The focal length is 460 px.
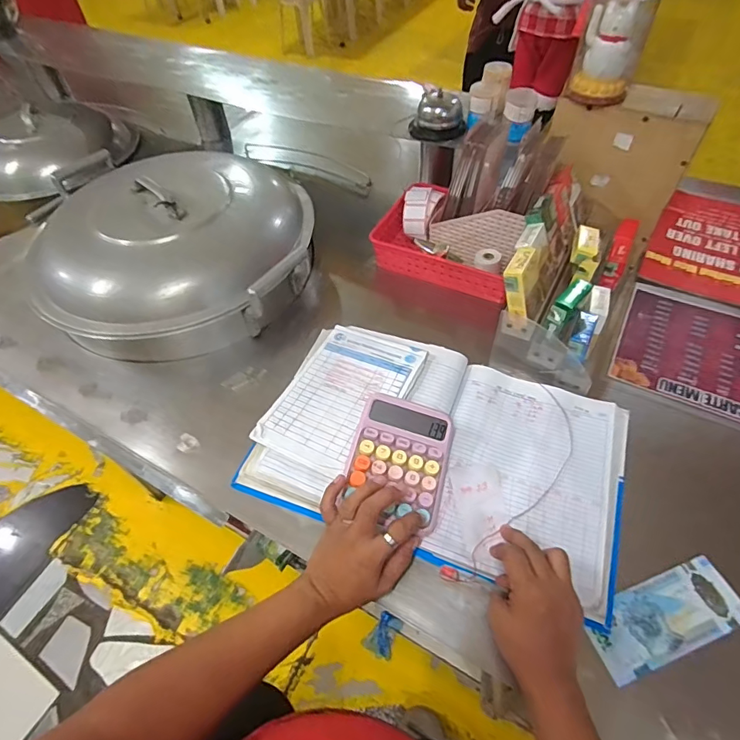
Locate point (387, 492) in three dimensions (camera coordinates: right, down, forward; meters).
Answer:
(0.017, 0.122, 0.454)

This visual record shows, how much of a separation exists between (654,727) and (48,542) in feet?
5.75

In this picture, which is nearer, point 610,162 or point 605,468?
point 605,468

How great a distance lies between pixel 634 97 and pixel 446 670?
1.29 m

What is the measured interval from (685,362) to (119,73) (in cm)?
174.7

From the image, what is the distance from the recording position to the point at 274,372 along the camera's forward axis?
661 mm

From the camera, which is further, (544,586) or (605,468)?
(605,468)

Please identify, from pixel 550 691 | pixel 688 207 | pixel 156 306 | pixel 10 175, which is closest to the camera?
pixel 550 691

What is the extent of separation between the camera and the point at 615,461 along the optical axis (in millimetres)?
557

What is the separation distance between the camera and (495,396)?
2.011 feet

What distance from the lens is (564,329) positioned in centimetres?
57.1

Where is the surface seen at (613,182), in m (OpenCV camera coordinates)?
(0.379, -0.292, 0.711)

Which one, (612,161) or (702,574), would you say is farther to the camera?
(612,161)

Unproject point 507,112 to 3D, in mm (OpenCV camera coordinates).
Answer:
(219, -409, 725)

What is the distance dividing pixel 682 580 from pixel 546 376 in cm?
27.5

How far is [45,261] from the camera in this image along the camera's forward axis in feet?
2.34

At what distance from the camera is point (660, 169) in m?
0.66

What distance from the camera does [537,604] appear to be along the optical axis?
16.18 inches

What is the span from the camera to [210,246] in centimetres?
69.8

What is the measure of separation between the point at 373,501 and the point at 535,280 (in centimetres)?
35.2

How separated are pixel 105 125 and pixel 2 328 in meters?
0.62

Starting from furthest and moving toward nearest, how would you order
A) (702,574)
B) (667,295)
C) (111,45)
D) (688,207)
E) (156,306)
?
(111,45), (688,207), (667,295), (156,306), (702,574)

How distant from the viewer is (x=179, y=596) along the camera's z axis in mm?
1364
